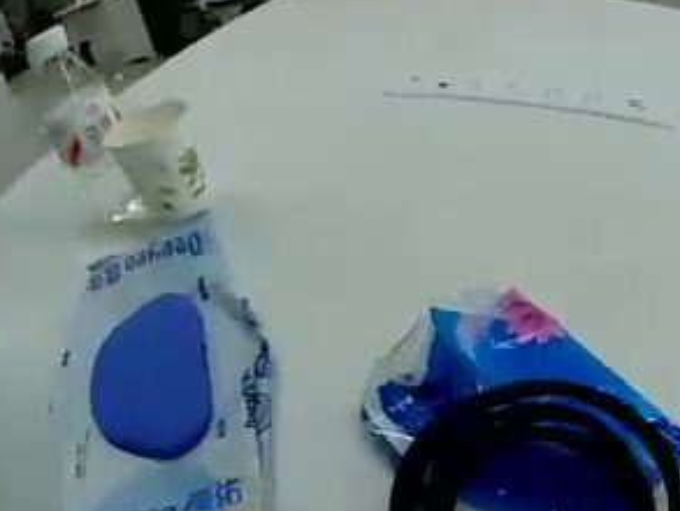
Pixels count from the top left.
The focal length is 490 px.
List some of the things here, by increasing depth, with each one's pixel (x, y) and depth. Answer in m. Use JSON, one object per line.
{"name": "paper cup", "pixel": [80, 128], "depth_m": 0.310}
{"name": "paper cup", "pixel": [165, 173], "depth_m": 0.324}
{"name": "white ruler", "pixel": [574, 98], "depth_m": 0.407}

